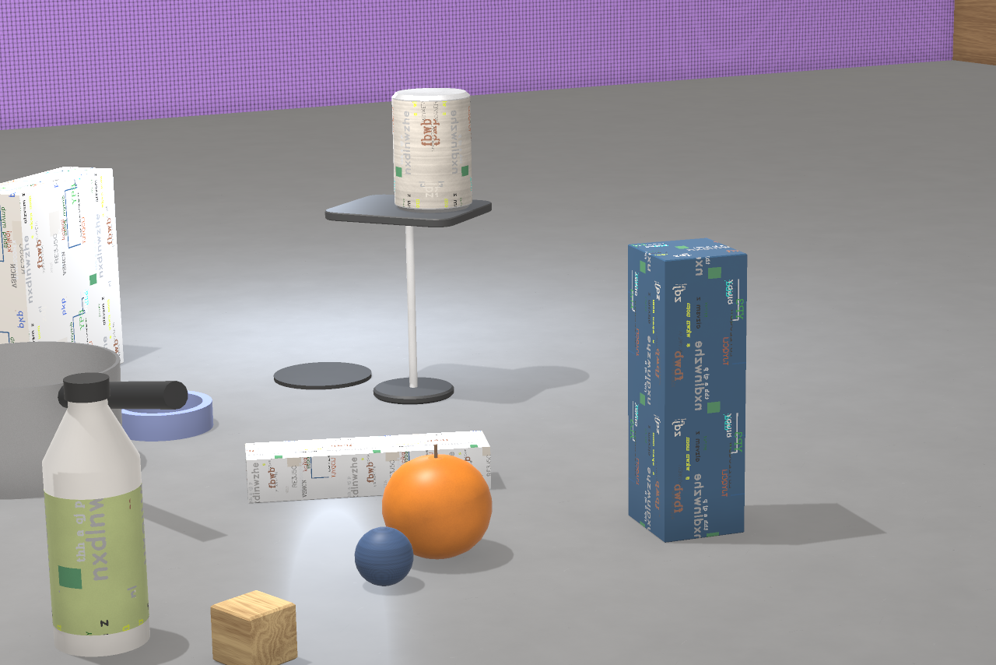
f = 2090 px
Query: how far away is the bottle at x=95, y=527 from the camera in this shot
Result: 1.4 m.
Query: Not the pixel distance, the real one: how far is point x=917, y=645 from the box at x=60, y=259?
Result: 1.0 m.
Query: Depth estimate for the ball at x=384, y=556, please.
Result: 1.5 m.
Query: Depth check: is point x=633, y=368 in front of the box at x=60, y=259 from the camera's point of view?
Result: Yes.
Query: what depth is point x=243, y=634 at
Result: 1.4 m.
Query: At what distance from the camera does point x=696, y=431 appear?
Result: 1.6 m.
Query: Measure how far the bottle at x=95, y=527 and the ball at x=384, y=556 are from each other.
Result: 0.2 m.
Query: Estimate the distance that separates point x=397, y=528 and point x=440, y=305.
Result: 0.9 m.
